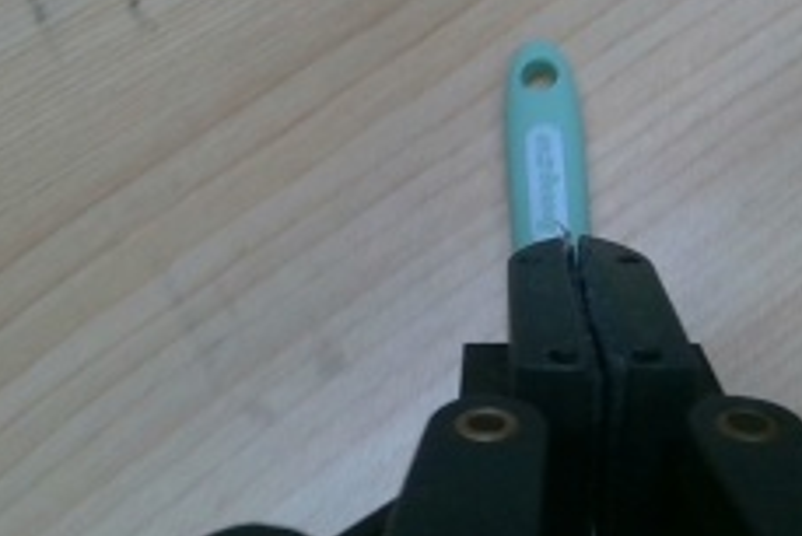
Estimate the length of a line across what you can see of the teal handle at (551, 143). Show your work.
Real span ≈ 1.4 cm
Endpoints: (508, 146), (582, 141)
Span in pixels = √((582 − 508)² + (146 − 141)²) = 74 px
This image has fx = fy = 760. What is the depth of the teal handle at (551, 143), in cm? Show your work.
Distance from the camera = focal length × real span / span in pixels = 760 × 1.4 / 74 = 14.4 cm
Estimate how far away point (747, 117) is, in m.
0.152
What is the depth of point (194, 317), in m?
0.151
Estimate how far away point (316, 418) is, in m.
0.142
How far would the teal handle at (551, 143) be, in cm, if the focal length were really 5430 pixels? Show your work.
Distance from the camera = focal length × real span / span in pixels = 5430 × 1.4 / 74 = 102.7 cm
